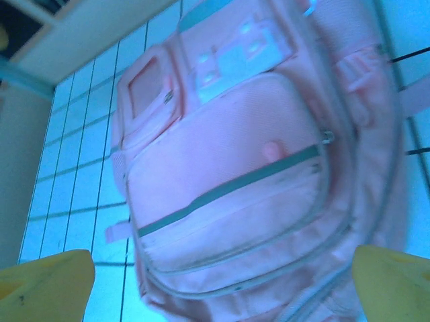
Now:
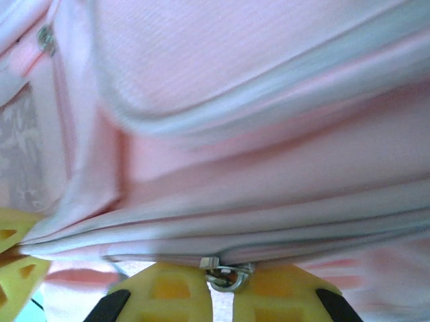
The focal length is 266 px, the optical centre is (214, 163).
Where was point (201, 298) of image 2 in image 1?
on the gripper
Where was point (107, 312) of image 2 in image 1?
on the gripper
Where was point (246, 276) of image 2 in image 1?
on the gripper
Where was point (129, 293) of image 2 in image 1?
on the gripper
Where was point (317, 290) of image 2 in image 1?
on the gripper
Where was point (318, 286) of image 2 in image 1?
on the gripper
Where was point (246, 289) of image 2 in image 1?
on the gripper
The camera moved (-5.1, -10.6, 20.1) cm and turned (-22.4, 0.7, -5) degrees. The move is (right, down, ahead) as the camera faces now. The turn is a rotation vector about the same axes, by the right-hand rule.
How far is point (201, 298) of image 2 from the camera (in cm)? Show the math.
Match in image 1: it moves with the camera, so can't triangulate
Depth ≈ 6.0 cm
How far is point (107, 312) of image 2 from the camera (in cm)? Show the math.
Match in image 1: it moves with the camera, so can't triangulate
Depth ≈ 5.5 cm
